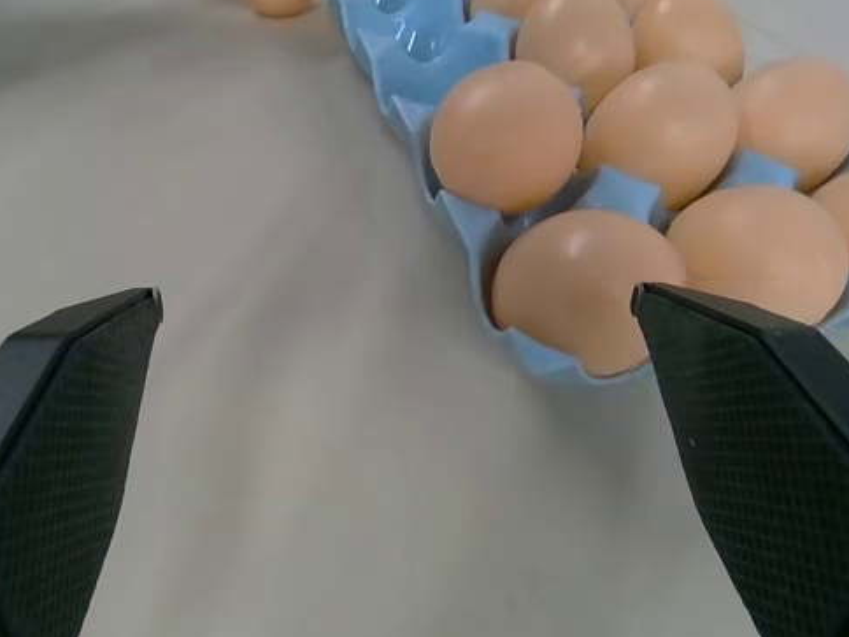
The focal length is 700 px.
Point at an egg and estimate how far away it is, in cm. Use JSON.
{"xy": [507, 128], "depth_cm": 18.7}
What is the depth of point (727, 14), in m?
0.249
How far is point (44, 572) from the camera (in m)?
0.065
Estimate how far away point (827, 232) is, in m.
0.169
